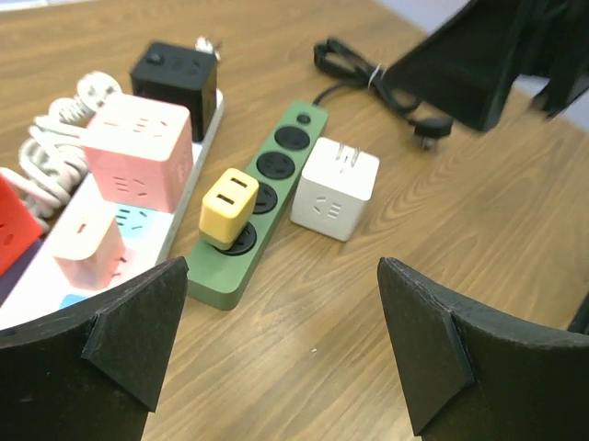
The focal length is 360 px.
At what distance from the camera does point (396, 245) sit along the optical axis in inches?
13.67

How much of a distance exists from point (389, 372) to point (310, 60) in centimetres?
43.2

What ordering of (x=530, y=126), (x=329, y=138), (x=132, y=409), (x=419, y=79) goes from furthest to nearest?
(x=530, y=126), (x=329, y=138), (x=419, y=79), (x=132, y=409)

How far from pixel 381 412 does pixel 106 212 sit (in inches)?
9.18

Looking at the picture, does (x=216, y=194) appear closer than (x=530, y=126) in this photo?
Yes

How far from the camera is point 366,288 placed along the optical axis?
1.025 feet

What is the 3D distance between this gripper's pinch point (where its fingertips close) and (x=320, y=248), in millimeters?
181

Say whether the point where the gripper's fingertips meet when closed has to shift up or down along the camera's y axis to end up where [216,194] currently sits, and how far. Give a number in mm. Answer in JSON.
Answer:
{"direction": "up", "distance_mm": 37}

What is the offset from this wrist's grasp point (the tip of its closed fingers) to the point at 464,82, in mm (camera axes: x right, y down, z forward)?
(95, -93, 41)

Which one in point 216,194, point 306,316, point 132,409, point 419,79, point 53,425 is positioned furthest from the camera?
point 306,316

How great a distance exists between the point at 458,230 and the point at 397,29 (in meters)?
0.440

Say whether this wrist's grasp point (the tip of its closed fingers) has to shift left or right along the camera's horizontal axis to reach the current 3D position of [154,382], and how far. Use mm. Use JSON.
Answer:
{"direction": "left", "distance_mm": 41}

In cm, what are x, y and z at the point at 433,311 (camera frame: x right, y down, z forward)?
(3.5, 2.2, 9.3)

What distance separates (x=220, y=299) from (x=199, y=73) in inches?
7.42

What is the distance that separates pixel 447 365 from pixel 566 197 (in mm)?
470

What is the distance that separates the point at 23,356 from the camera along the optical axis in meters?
0.061

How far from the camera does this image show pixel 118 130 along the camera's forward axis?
0.247 meters

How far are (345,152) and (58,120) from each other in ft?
0.818

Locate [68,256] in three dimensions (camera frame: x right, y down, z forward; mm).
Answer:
(-134, 18, 210)

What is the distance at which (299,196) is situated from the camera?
31.0 cm

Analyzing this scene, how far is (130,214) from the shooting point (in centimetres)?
27.9

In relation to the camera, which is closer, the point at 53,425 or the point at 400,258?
the point at 53,425

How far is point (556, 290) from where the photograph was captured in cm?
35.1

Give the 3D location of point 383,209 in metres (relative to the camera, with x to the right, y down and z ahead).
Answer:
(0.089, -0.017, 0.372)

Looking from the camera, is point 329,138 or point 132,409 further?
point 329,138

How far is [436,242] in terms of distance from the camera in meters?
0.359

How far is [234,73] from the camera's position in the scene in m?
0.464
